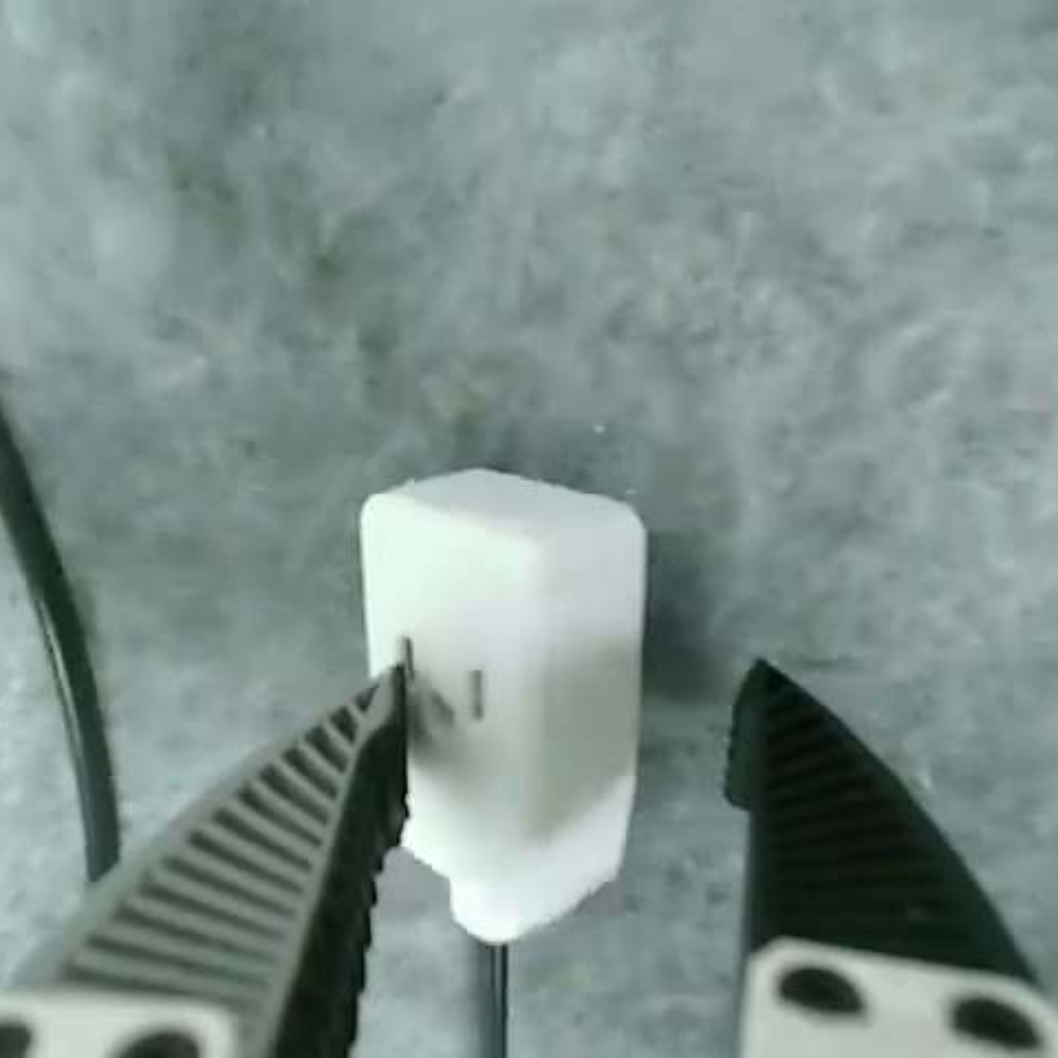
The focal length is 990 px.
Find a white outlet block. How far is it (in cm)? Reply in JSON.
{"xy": [501, 684], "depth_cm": 10.6}
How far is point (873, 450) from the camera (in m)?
0.118
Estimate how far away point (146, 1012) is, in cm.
7.2
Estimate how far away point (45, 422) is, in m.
0.135
